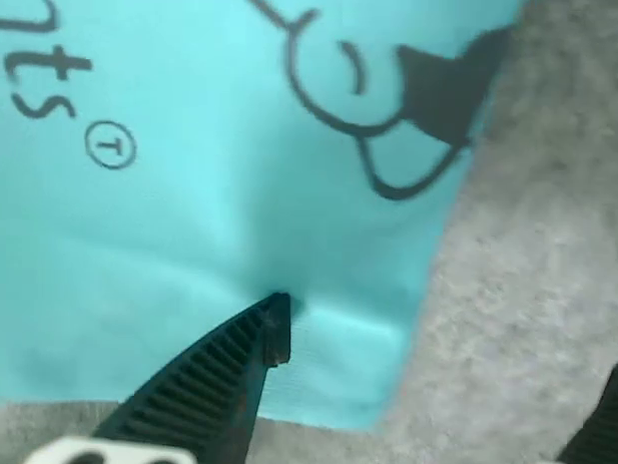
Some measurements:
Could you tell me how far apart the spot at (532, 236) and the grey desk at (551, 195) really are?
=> Approx. 1.4 centimeters.
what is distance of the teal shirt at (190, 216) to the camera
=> Approx. 12.3 centimeters.
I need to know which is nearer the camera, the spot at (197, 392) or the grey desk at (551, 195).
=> The spot at (197, 392).
